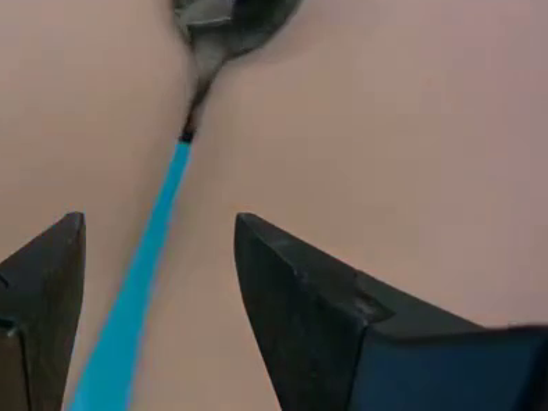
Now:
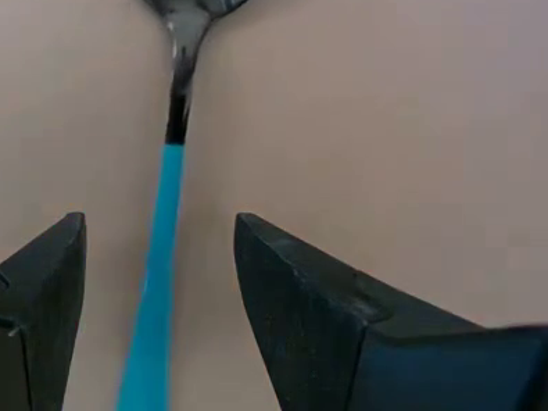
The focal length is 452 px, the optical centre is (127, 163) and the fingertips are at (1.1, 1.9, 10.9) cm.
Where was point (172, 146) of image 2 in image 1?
[181, 145]
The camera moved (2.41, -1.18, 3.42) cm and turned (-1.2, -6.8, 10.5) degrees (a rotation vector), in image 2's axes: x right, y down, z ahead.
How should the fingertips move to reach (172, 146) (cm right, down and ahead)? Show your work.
Same point in image 1: (181, 145)
Lens distortion: small
With the camera's turn undone = (181, 145) rotated by (1.2, 6.8, -10.5) degrees = (231, 120)
Disparity in x = 231 - 172 = 59 px
Pixels from centre = 231 - 127 = 104 px
Depth = (focal length * move right - pixels from centre * move ahead) / disparity = (452 * 2.41 - 104 * 3.42) / 59 = (1089.32 - 355.68) / 59 = 733.64 / 59 = 12.4 cm
Right of the camera = (x - centre x) * depth / focal length = (172 - 127) * 12.4 / 452 = 1.2 cm
Down from the camera = (y - centre y) * depth / focal length = (146 - 163) * 12.4 / 452 = -0.5 cm
Offset = (right, down, depth) - fingertips = (1.2, -0.5, 12.4) - (1.1, 1.9, 10.9) = (0.1, -2.4, 1.5) cm
Between the fingers? no
